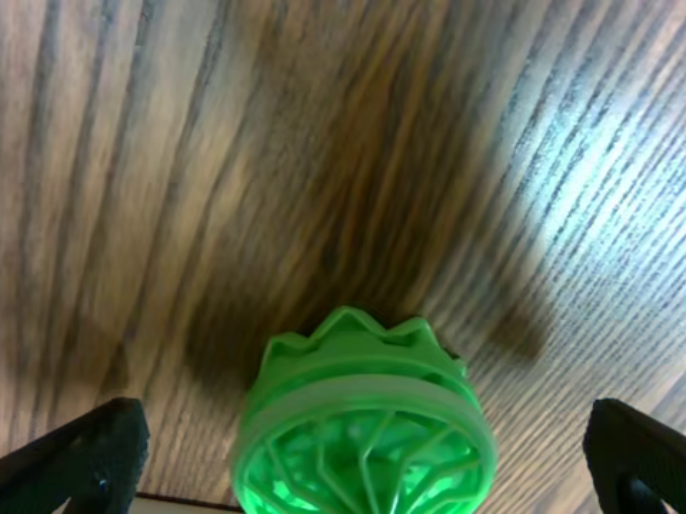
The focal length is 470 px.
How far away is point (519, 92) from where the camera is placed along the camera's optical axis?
0.247 feet

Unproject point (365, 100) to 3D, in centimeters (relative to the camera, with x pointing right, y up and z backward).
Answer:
(0.4, 2.6, -7.5)

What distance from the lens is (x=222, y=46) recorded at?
0.071 meters

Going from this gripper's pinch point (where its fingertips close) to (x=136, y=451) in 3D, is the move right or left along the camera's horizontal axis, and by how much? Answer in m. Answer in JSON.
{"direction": "left", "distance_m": 0.044}

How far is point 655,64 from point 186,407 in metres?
0.117

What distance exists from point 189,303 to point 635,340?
0.100m

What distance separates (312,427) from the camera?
83mm

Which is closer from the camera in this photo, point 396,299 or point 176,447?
point 396,299

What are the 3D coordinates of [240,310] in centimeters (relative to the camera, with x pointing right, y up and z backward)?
(-2.1, -1.1, -9.7)

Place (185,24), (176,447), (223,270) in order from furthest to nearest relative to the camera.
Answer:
(176,447) > (223,270) > (185,24)

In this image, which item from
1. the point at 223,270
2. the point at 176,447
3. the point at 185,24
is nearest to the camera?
the point at 185,24

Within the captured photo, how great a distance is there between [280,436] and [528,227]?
6.1 cm

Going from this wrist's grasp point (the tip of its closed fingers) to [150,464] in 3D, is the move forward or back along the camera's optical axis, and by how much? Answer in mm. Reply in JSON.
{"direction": "forward", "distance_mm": 28}

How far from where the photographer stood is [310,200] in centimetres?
8.4

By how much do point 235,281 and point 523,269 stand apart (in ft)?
0.192

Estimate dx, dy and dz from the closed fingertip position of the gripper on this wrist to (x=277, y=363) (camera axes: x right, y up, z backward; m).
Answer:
(-0.016, 0.013, -0.001)

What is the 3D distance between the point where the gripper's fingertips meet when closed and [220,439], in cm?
4.3

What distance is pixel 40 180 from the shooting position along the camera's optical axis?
0.267 feet

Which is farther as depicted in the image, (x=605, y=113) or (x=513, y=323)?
(x=513, y=323)

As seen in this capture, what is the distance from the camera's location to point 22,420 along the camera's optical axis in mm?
112

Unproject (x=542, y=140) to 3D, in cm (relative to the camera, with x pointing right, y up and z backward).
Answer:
(3.5, 2.0, -7.9)

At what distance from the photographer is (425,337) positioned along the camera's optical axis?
0.312 feet

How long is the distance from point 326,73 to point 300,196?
22 mm

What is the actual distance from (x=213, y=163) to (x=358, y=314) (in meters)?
0.041

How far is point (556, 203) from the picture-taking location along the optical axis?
86 millimetres

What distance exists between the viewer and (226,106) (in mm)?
76

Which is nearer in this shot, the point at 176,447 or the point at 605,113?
the point at 605,113
